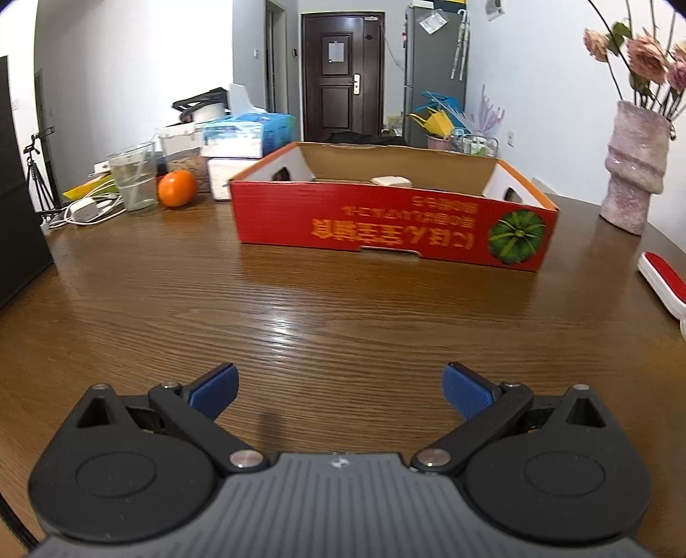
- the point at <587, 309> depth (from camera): 24 cm
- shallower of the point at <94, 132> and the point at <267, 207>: the point at <267, 207>
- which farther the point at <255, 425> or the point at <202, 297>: the point at <202, 297>
